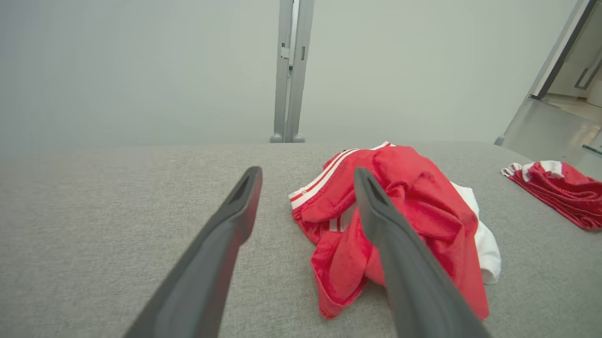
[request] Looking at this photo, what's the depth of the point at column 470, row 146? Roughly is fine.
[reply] 0.52 m
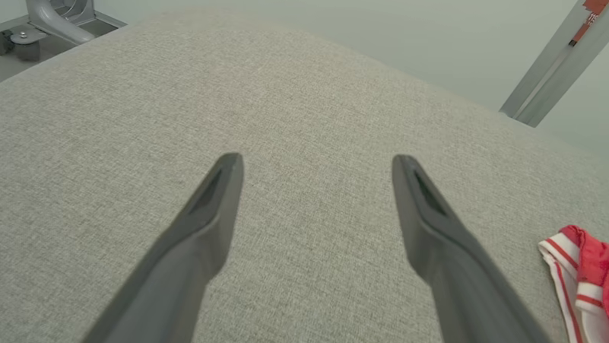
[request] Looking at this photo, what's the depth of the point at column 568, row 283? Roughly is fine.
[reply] 0.24 m
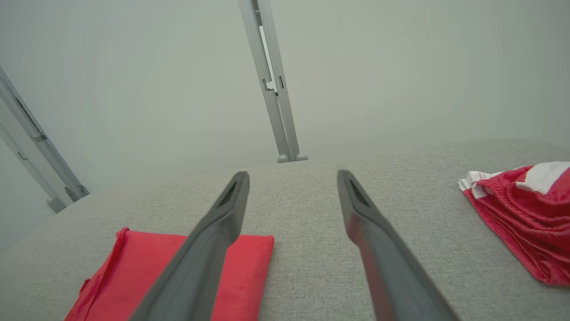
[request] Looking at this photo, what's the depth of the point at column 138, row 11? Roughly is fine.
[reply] 0.63 m
